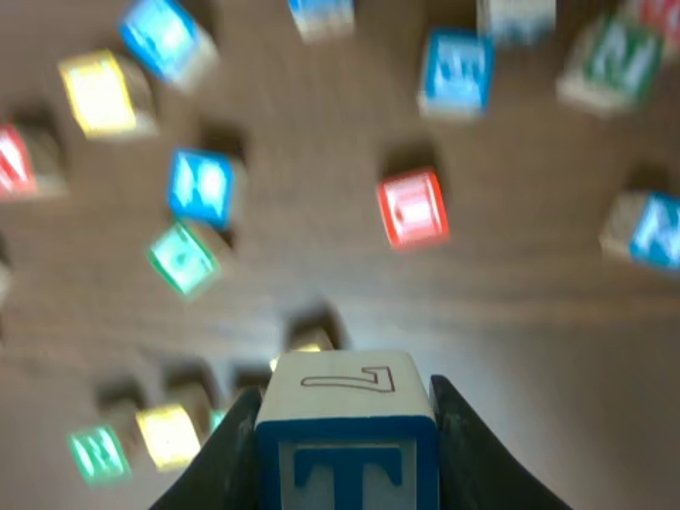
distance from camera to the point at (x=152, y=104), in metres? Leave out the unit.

0.259

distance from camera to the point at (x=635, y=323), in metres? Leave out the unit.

0.265

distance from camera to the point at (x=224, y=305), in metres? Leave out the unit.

0.277

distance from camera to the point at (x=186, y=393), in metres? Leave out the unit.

0.288

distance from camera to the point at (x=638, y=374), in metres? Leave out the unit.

0.270

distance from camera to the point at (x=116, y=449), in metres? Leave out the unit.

0.264

